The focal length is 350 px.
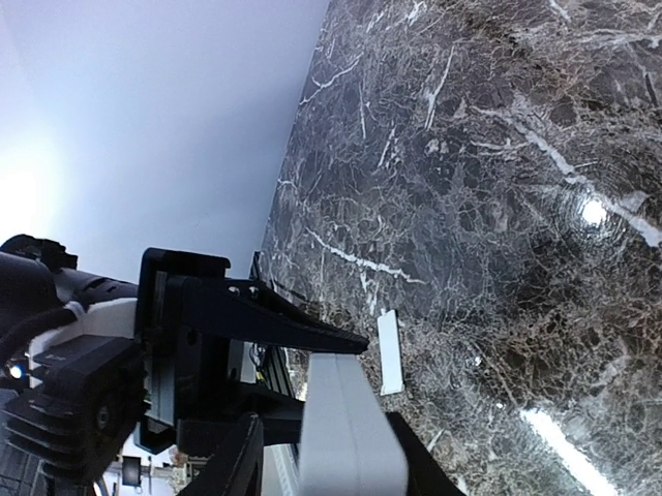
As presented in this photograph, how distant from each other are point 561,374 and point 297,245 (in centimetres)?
42.0

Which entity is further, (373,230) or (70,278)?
(373,230)

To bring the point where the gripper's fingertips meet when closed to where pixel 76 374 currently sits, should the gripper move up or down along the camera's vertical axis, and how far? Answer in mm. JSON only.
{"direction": "up", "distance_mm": 20}

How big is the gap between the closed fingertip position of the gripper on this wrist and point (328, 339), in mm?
43

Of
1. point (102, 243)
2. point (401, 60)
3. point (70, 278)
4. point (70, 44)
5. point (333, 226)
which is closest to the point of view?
point (70, 278)

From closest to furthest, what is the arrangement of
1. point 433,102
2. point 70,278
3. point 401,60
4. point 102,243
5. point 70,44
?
1. point 70,278
2. point 433,102
3. point 401,60
4. point 70,44
5. point 102,243

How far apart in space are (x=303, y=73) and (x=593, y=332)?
69.6cm

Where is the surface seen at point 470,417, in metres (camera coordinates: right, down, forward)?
(0.082, 0.093, 0.167)

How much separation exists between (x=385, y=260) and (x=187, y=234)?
1.917ft

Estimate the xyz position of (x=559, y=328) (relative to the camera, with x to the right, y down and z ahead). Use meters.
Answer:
(0.105, 0.035, 0.130)

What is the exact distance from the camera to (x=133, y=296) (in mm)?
161

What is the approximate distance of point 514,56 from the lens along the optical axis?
0.556 feet

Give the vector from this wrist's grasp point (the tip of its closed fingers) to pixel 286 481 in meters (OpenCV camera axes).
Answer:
(-0.047, 0.256, 0.306)

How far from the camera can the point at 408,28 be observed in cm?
29.5

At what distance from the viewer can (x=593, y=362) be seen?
11.0 centimetres

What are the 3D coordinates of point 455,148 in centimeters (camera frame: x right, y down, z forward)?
(8.9, -6.6, 21.7)

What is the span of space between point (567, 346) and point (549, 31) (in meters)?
0.17

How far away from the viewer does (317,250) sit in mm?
434

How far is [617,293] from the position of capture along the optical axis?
106 mm

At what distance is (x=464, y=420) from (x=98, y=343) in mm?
181

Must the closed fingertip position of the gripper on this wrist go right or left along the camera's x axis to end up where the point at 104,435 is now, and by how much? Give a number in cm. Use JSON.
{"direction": "left", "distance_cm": 6.6}

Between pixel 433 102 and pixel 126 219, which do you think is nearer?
pixel 433 102

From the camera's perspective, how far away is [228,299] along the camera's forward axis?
135 mm

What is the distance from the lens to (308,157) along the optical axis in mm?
536

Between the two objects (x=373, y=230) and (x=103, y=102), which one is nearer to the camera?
(x=373, y=230)

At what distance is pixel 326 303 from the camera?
15.05 inches

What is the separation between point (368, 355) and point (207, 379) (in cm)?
15.6
